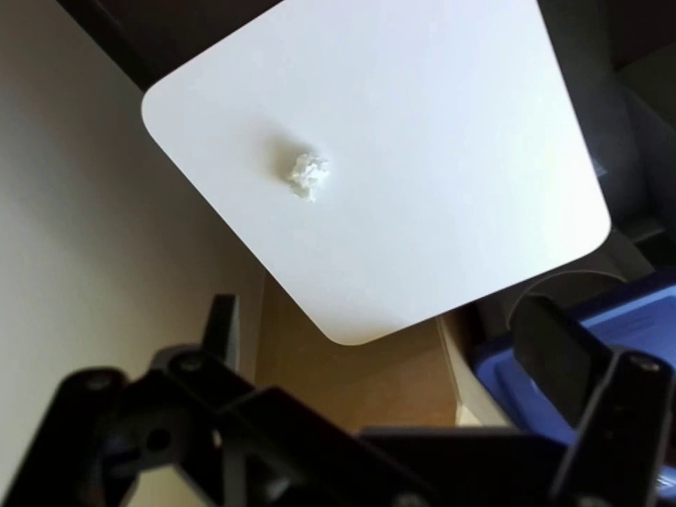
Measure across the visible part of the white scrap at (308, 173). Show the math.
Actual size ≈ 4.4 cm
Edge pixels: (298, 196), (317, 156)
Size in pixels = √((317 - 298)² + (196 - 156)²) = 44 px
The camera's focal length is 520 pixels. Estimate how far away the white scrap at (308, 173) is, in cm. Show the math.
Distance from the camera = focal length × actual size / size in pixels = 520 × 4.4 / 44 = 52.0 cm
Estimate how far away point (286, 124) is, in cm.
49.2
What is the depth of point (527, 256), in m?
0.573
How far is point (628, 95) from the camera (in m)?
1.054
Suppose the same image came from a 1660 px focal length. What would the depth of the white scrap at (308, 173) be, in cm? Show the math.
Distance from the camera = focal length × actual size / size in pixels = 1660 × 4.4 / 44 = 166.0 cm
